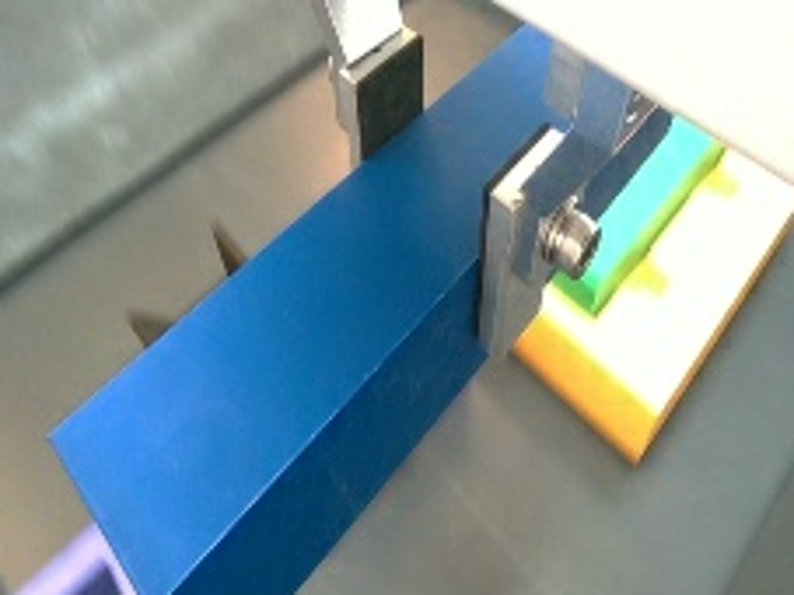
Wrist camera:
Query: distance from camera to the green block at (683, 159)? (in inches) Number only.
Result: 15.1
